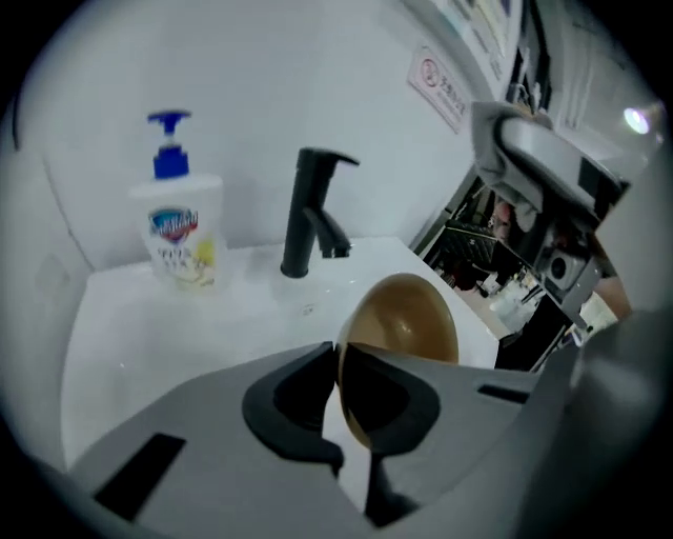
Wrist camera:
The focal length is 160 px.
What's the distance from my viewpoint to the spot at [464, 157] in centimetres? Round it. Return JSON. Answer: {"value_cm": 37}
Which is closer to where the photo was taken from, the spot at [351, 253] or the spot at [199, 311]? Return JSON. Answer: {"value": "spot at [199, 311]"}
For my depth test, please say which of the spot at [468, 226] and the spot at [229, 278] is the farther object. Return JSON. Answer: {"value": "spot at [468, 226]"}
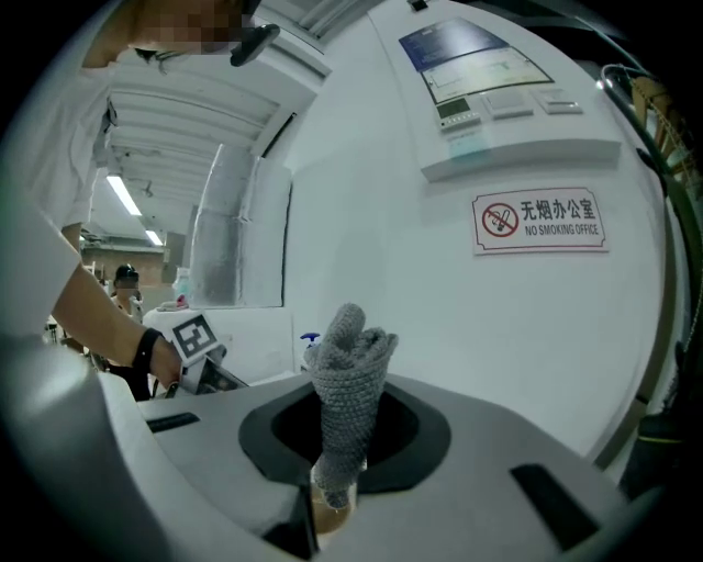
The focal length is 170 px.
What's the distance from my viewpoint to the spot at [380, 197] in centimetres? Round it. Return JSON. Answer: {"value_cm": 40}
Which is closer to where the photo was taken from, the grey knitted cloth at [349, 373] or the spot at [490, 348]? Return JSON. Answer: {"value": "grey knitted cloth at [349, 373]"}
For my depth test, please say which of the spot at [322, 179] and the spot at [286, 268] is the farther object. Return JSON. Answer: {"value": "spot at [286, 268]"}
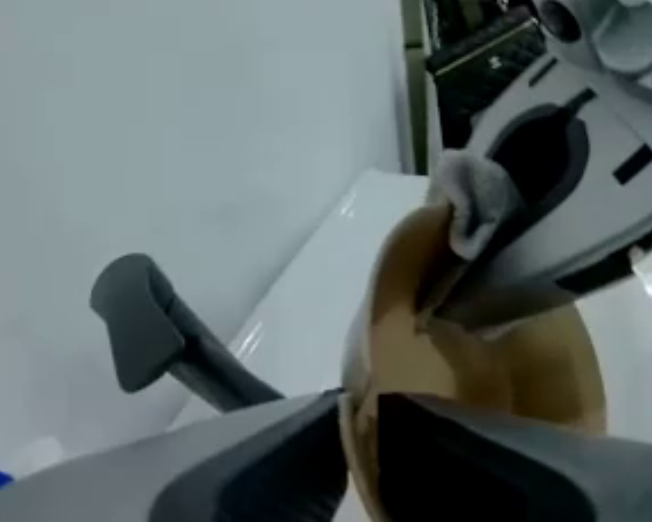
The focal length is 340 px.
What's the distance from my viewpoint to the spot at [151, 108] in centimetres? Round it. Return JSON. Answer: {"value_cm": 26}
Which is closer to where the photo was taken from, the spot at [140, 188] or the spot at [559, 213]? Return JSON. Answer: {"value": "spot at [559, 213]"}
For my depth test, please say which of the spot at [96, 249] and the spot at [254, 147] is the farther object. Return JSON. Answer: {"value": "spot at [254, 147]"}
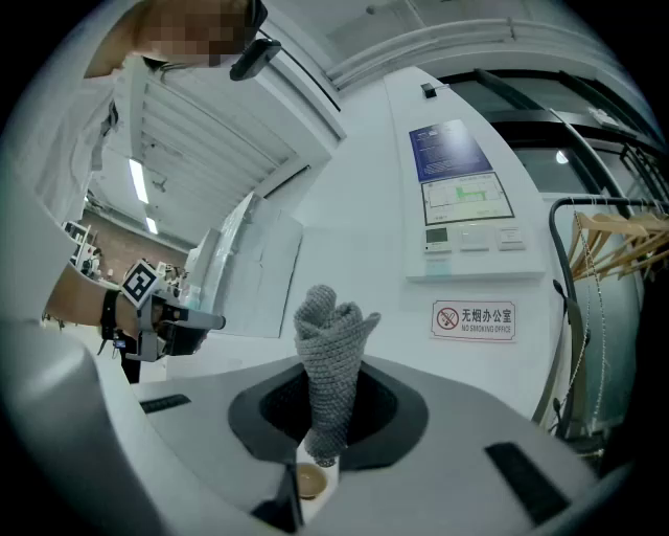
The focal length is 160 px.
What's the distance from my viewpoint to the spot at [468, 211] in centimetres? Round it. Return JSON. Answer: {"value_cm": 40}
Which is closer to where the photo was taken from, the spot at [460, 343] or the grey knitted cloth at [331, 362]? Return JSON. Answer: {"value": "grey knitted cloth at [331, 362]"}
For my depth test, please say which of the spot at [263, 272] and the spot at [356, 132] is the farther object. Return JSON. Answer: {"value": "spot at [356, 132]"}
